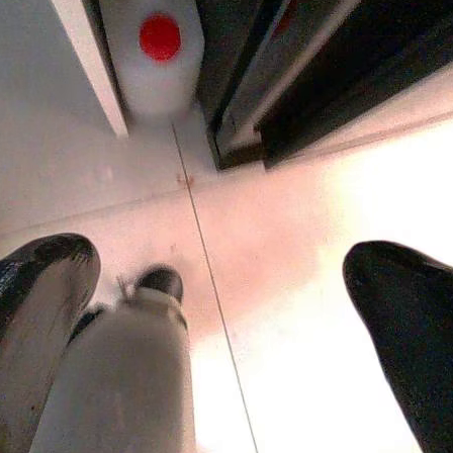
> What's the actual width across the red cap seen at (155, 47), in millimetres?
41
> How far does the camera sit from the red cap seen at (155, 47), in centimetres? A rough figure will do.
41
